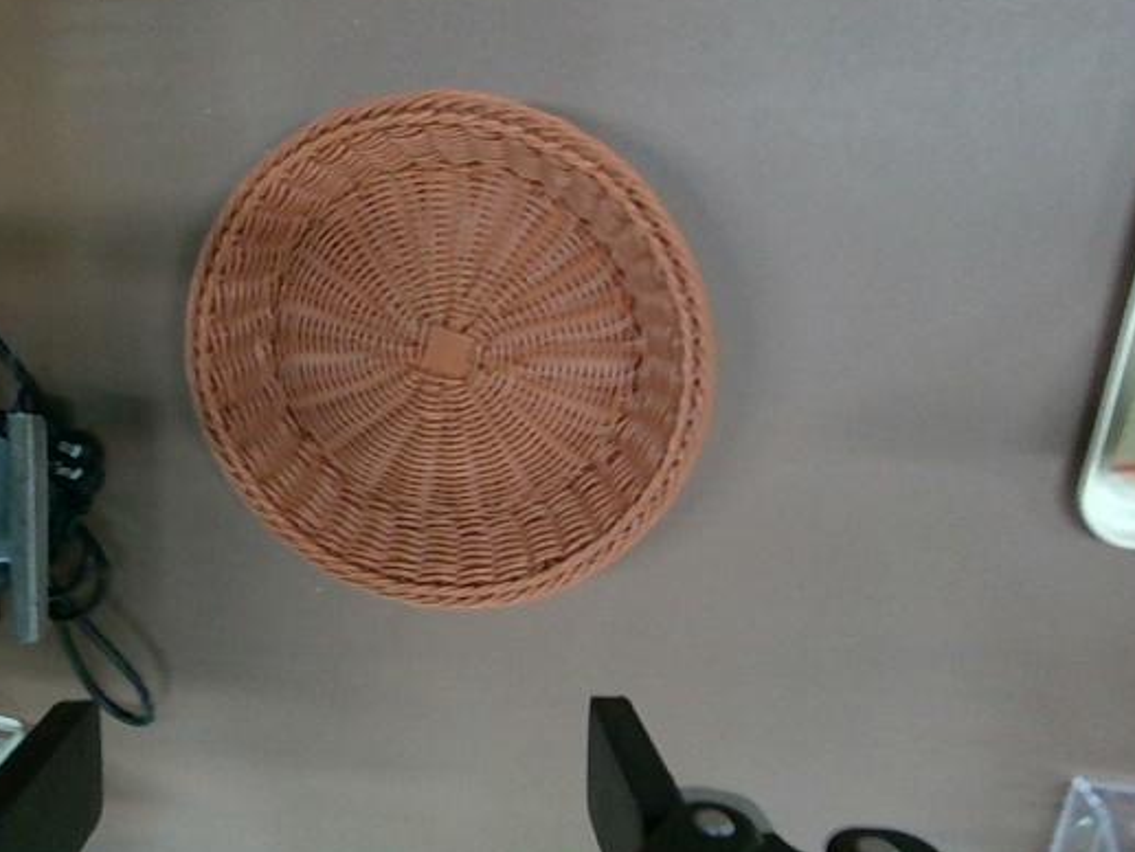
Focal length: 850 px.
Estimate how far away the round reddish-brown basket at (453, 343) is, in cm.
46.8
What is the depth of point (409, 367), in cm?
51.4
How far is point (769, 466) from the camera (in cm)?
51.3
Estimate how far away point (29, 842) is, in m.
0.119
